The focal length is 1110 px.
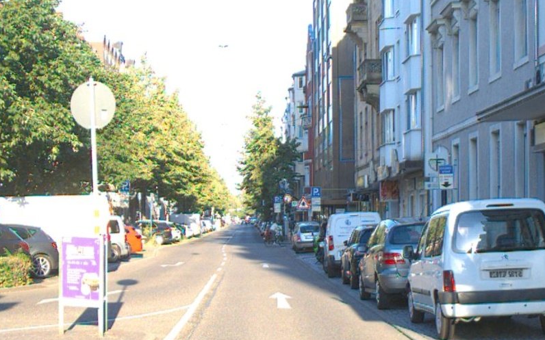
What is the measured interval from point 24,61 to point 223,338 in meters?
22.5

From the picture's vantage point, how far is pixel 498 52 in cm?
3137

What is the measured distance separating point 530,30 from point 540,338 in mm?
14163

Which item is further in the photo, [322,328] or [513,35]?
[513,35]

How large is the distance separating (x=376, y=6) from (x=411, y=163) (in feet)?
60.2

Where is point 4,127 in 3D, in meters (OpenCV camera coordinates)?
(-7.06, -1.06, 29.33)

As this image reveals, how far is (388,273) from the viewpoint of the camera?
780 inches

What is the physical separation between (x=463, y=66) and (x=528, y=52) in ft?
27.3

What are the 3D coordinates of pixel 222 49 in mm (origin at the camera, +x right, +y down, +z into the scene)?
(-2037, -4702, 45697)

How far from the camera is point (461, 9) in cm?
3468

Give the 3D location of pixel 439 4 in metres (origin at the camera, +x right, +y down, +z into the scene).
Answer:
(6.02, -5.70, 40.17)

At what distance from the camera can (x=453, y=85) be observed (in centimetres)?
3733

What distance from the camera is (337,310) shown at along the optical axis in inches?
802

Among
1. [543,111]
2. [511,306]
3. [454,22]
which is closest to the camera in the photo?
[511,306]

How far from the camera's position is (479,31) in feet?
109

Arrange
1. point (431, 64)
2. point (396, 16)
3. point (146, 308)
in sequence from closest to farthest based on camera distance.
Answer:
1. point (146, 308)
2. point (431, 64)
3. point (396, 16)

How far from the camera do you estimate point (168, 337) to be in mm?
14838

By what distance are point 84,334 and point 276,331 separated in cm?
305

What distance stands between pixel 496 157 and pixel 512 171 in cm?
247

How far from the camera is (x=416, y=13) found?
43.1 meters

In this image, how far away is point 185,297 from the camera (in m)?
23.5

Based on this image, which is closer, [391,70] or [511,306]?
[511,306]

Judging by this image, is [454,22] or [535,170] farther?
[454,22]
